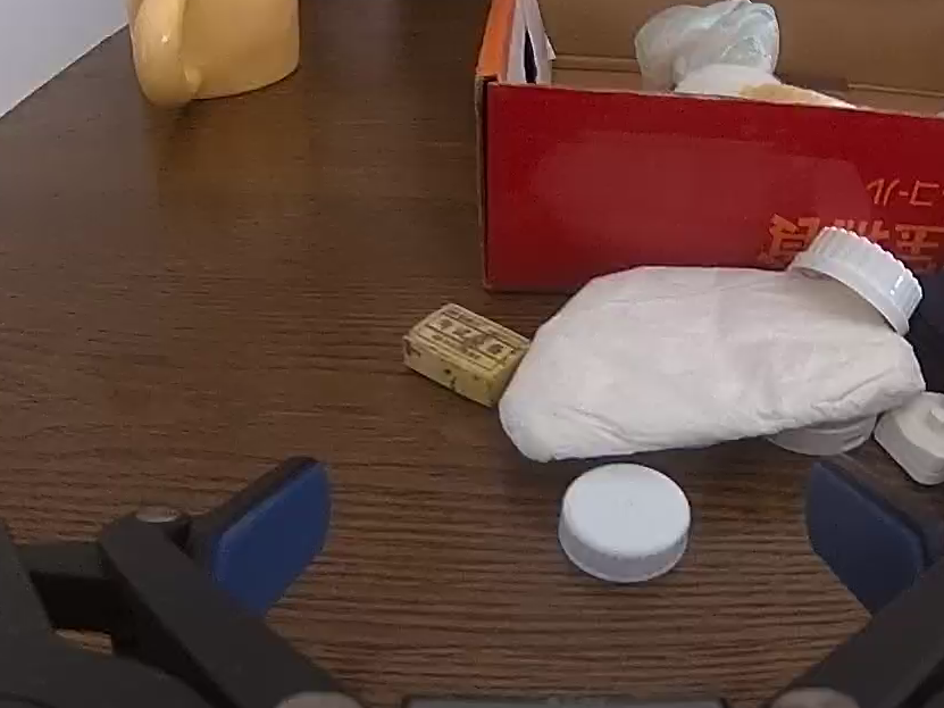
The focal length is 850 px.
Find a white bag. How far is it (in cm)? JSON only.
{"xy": [712, 364], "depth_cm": 21.8}
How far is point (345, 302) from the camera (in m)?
0.270
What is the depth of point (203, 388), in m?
0.230
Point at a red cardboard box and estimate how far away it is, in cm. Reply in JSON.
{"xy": [803, 216], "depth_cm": 25.8}
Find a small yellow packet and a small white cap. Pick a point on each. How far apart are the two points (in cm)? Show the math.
Small yellow packet: pixel (465, 352), depth ≈ 23.0 cm
Small white cap: pixel (624, 523), depth ≈ 18.4 cm
Gap across the image ≈ 5.3 cm
Depth gap = 23.0 - 18.4 = 4.6 cm
Distance = sqrt(gap across the image^2 + depth gap^2) = sqrt(5.3^2 + 4.6^2) = 7.0 cm
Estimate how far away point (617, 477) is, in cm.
19.4
